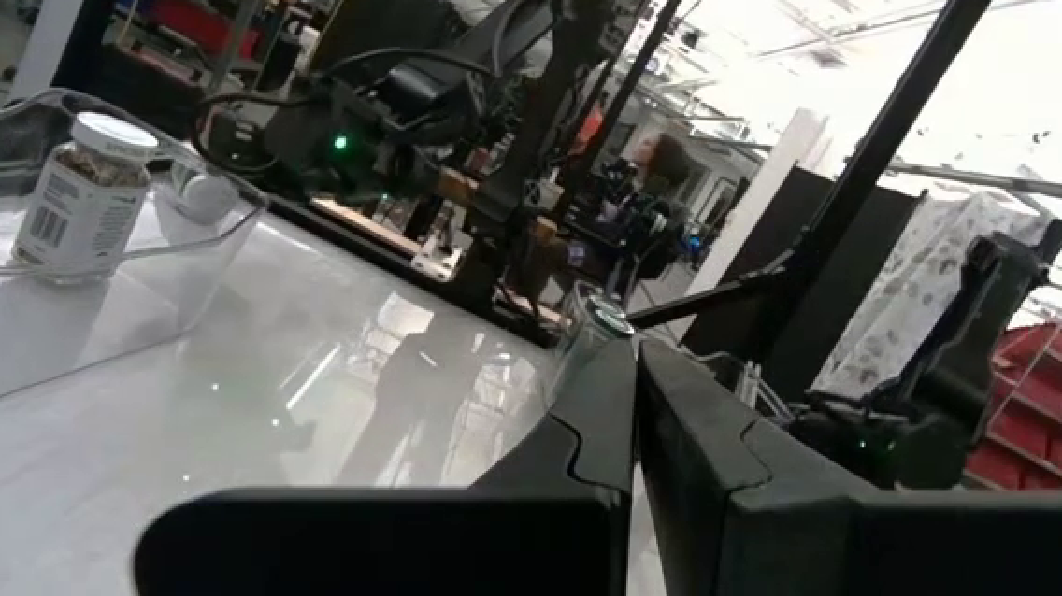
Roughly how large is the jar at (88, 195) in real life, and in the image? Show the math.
Physical span: about 11.1 cm
Edge pixels: (60, 268), (119, 118)
Span in pixels = sqrt((119 - 60)^2 + (268 - 118)^2) = 161 px
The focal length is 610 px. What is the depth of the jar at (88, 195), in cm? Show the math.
Depth = focal length * physical span / span in pixels = 610 * 11.1 / 161 = 42.1 cm
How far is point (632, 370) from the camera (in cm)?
8.9
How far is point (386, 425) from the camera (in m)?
0.457
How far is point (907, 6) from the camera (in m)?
3.828
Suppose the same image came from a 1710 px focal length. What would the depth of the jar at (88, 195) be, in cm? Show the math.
Depth = focal length * physical span / span in pixels = 1710 * 11.1 / 161 = 117.9 cm
